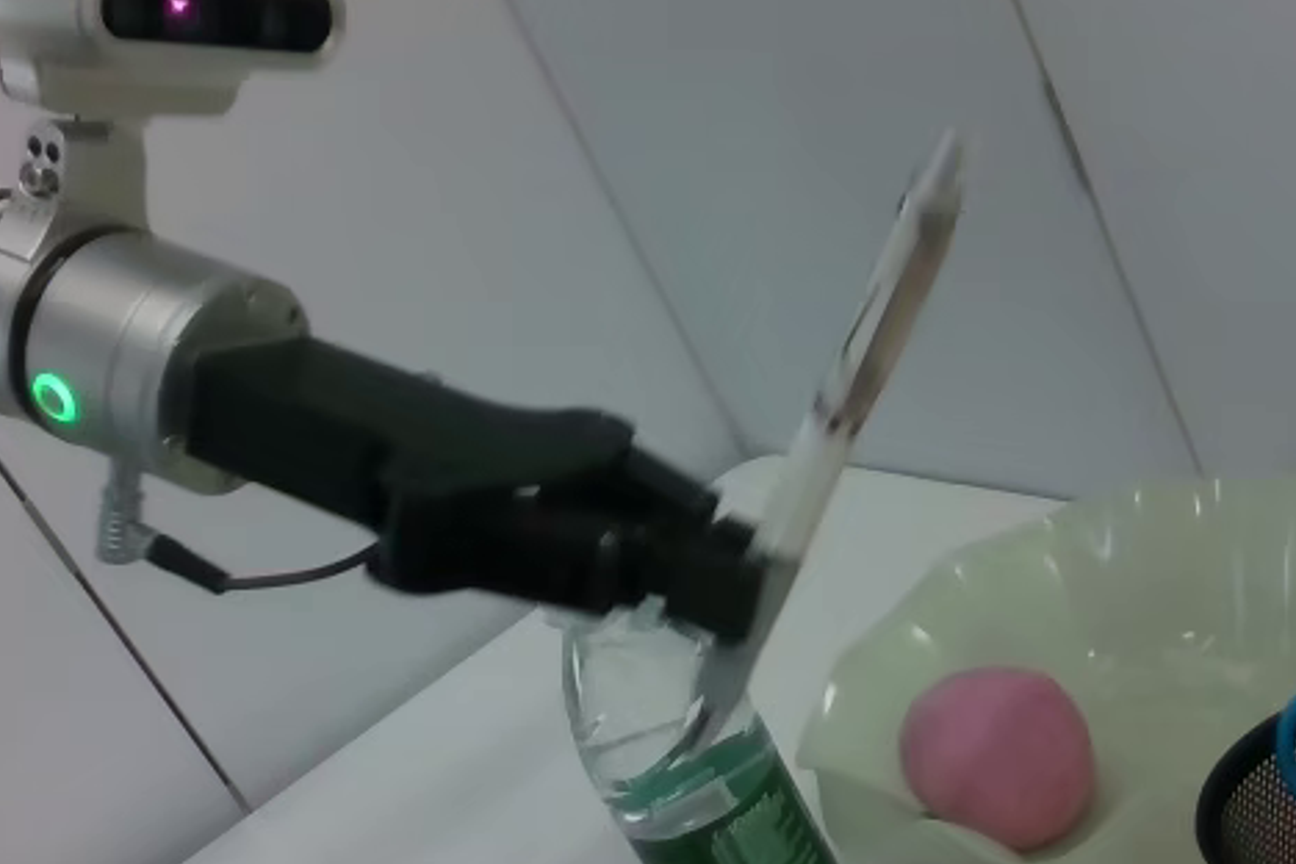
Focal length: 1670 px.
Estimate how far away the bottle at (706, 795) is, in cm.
55.3
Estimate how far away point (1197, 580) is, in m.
0.631
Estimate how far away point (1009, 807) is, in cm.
55.6
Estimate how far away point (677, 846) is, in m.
0.545
